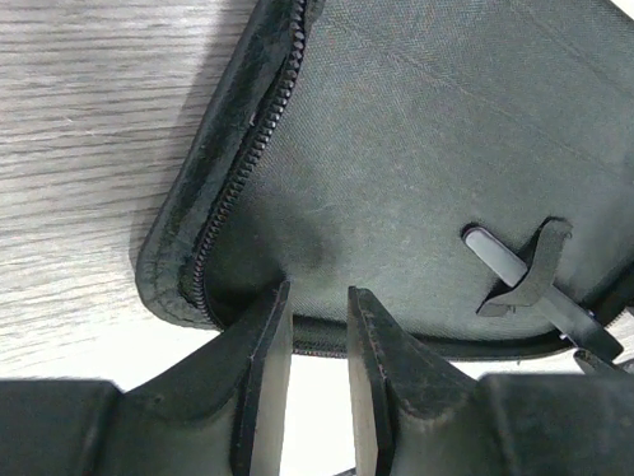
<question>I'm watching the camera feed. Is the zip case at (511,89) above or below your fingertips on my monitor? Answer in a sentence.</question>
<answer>The zip case at (511,89) appears above the fingertips in the image.</answer>
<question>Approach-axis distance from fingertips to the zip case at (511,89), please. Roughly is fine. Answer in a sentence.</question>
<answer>The axial distance from the jaws to the zip case at (511,89) is 34 millimeters.</answer>
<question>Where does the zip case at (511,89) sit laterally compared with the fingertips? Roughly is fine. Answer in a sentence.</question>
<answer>To be in line with the zip case at (511,89), the fingertips should slide 50 millimeters to the right.</answer>
